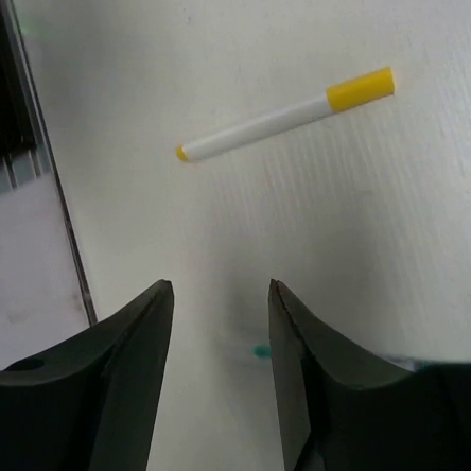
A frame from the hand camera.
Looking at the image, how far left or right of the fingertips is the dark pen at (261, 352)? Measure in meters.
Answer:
right: 0.020 meters
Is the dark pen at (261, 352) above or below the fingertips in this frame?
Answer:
below
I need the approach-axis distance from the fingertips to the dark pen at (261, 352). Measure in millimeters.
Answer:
22 millimeters
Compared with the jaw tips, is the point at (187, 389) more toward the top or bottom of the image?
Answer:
bottom
